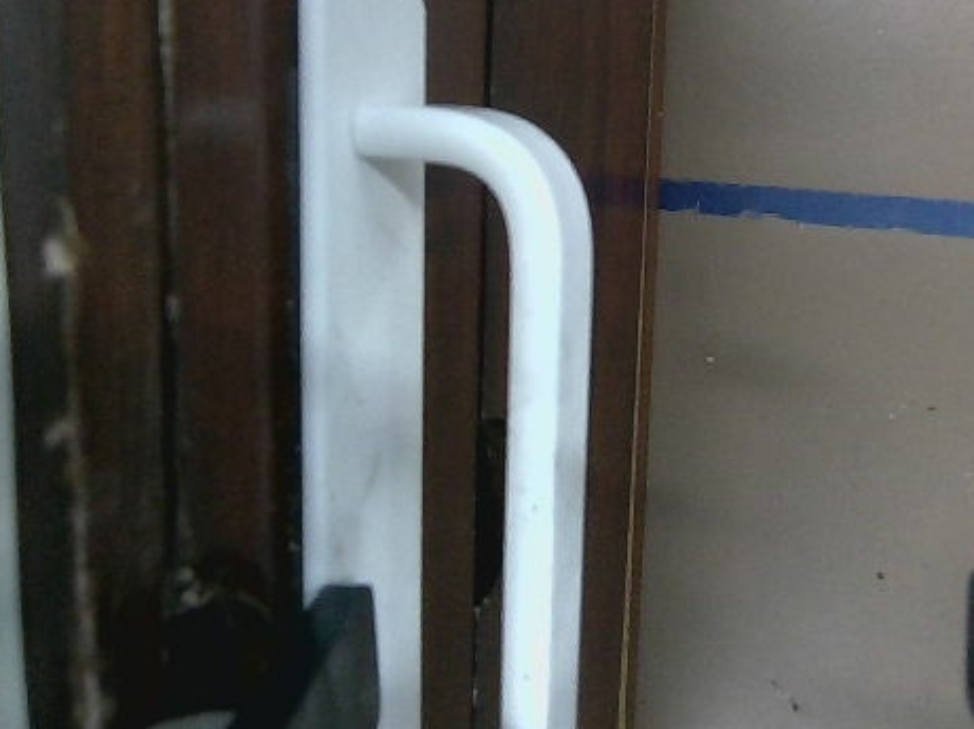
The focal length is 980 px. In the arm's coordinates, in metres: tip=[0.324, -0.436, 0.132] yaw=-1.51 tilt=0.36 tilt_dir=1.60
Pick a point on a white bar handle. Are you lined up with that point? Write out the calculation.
White bar handle: at (546, 368)
Where the gripper would land: (797, 401)
Error right in the image ≈ -0.007 m
Error up in the image ≈ 0.044 m
Image right, in the arm's axes = (cos(yaw), sin(yaw)) = (cos(-1.51), sin(-1.51)) = (0.061, -0.998)
Image up, in the arm's axes = (-sin(yaw), cos(yaw)) = (0.998, 0.061)
Move = error right · image right + error up · image up = -0.007 · (0.061, -0.998) + 0.044 · (0.998, 0.061) = (0.043, 0.010) m
Goal = tip + move = (0.324, -0.436) + (0.043, 0.010) = (0.367, -0.426) m
Distance to move = √(0.043² + 0.010²) = 0.044 m
Lined up (within 0.02 m)? 0.044 ≥ 0.02, so no
